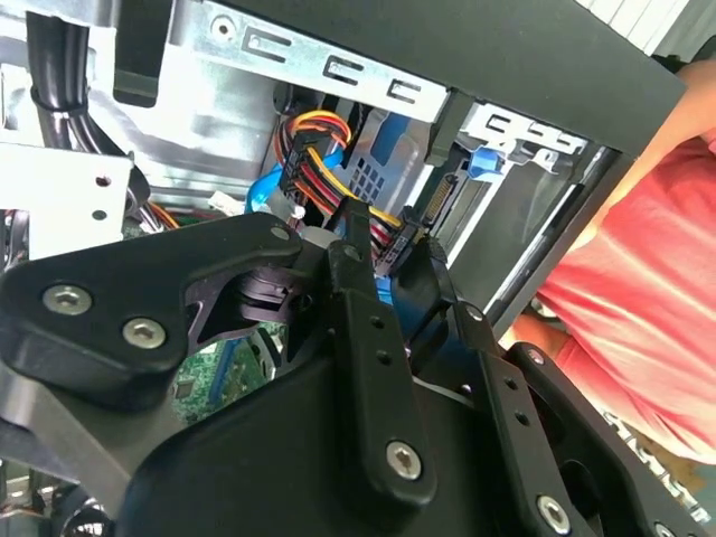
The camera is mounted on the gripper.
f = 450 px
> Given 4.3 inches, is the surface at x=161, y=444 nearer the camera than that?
yes
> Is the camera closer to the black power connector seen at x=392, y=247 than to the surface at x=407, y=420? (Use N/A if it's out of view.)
no
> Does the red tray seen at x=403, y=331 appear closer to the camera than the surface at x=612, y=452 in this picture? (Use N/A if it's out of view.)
N/A
